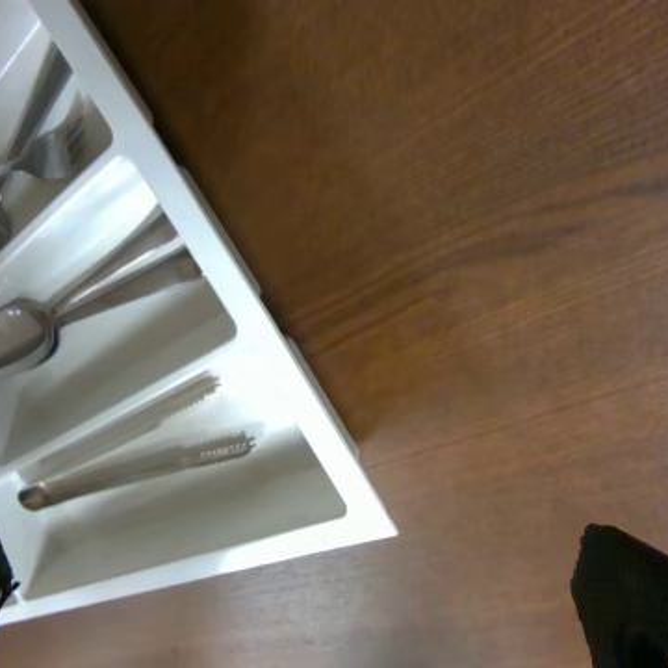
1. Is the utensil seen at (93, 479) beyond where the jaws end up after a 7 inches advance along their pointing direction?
Yes.
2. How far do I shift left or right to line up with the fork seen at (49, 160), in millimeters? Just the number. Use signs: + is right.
-132
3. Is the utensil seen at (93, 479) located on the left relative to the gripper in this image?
Yes.
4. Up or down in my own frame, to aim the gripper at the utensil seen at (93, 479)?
down
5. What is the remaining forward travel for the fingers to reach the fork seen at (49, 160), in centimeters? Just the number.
26.8
